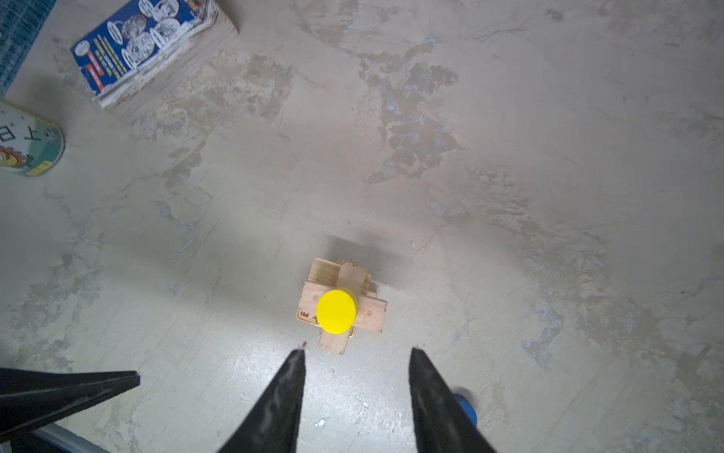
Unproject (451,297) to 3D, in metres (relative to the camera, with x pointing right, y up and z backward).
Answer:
(0.103, -0.077, -0.281)

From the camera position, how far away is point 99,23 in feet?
1.28

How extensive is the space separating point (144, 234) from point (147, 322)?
10.2 cm

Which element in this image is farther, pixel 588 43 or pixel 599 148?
pixel 588 43

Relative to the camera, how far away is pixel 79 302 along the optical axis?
316 millimetres

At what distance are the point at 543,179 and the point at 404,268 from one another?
0.619ft

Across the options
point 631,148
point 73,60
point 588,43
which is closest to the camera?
point 631,148

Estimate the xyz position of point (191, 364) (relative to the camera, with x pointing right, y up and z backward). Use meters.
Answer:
(-0.192, -0.151, -0.292)

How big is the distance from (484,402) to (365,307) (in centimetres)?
16.8

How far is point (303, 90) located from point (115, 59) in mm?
252

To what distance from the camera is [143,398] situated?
290 millimetres

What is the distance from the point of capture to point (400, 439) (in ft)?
0.86

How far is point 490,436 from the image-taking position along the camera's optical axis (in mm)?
256

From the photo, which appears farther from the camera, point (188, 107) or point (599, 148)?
point (188, 107)

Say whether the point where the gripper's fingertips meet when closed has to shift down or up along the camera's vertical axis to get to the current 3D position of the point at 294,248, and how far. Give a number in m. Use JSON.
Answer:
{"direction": "up", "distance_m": 0.022}

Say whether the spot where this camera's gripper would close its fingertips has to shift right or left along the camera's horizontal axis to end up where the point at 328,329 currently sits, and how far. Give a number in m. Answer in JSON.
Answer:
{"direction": "left", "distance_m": 0.021}

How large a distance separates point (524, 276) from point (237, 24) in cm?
48.8

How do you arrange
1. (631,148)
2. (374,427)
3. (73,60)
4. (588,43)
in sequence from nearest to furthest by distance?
(374,427)
(631,148)
(588,43)
(73,60)

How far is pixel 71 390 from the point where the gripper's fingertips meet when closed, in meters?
0.15

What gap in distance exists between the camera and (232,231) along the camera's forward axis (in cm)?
31.5

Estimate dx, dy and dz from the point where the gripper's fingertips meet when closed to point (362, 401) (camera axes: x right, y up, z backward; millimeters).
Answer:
(6, -127, -177)

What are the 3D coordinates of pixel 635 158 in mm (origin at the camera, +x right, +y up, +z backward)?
(317, 69, -290)

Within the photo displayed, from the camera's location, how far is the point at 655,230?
27.6 cm

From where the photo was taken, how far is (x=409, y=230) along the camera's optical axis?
0.30m

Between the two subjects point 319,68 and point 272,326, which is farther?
point 319,68

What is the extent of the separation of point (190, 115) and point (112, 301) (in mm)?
241

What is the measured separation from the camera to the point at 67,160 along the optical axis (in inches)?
13.87
